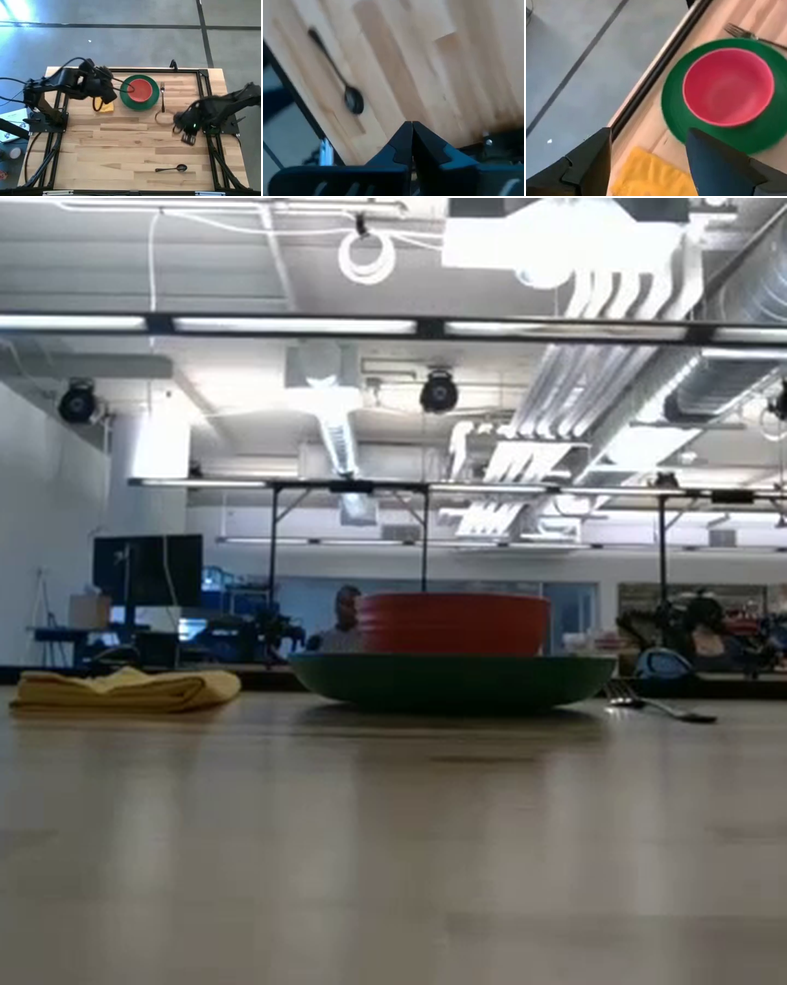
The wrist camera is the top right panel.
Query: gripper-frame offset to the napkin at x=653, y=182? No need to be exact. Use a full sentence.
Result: For the jaws to reach the napkin at x=653, y=182, they need to travel 30 millimeters right, 249 millimeters down and 269 millimeters forward.
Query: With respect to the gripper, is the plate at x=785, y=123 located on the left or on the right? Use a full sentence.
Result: In this image, the plate at x=785, y=123 sits on the gripper's right.
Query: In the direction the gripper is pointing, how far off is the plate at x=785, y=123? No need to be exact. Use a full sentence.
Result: Projected onto the approach axis, the distance from the fingertips to the plate at x=785, y=123 comes to 252 millimeters.
